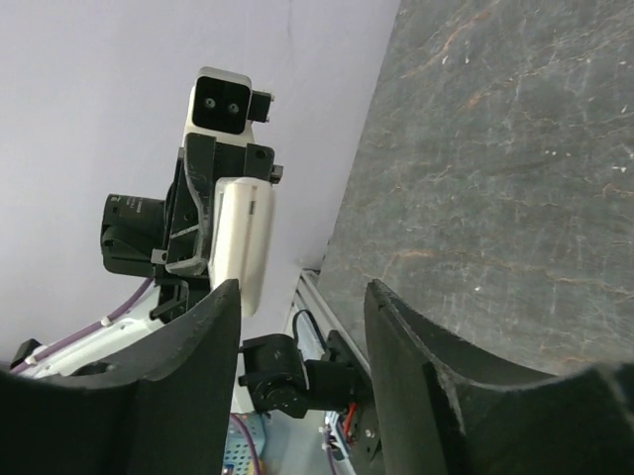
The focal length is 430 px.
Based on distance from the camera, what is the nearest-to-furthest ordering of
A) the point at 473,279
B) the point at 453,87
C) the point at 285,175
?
the point at 473,279
the point at 453,87
the point at 285,175

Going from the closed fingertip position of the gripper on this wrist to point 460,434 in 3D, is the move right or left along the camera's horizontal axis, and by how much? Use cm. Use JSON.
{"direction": "right", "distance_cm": 2.4}

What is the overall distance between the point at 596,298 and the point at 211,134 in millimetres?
298

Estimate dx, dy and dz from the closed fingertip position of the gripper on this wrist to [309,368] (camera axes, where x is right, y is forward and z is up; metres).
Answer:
(-0.005, 0.390, -0.148)

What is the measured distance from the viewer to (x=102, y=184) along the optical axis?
27.21 inches

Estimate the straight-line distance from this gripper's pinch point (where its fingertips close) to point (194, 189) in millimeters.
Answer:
144

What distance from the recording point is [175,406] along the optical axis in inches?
2.87

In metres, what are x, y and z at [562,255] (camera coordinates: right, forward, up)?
(0.182, 0.320, -0.014)

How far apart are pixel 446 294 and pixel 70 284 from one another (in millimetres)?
628

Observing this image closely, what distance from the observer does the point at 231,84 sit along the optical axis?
316 mm

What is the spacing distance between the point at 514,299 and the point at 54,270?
704mm

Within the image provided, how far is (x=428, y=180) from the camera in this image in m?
0.50

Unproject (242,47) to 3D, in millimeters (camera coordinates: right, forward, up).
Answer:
(-122, 691, 310)

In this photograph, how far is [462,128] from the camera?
0.46m

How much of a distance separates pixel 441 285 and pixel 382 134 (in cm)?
27.7

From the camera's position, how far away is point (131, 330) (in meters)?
0.41

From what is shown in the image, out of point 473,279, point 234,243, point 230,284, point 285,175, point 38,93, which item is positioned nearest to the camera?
point 230,284

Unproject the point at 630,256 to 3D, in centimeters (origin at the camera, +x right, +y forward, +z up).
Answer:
(19.9, 27.5, -1.2)

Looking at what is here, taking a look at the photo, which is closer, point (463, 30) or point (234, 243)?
point (234, 243)

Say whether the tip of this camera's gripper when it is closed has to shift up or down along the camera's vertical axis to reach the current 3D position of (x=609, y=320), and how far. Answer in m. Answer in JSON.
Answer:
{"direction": "down", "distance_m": 0.036}

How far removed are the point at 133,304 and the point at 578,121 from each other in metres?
0.43

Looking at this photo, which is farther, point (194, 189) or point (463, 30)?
point (463, 30)

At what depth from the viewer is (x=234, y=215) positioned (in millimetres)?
155

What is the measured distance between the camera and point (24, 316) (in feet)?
2.36

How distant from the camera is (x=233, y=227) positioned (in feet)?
0.51

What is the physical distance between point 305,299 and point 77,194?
1.395 ft

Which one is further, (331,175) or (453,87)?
(331,175)
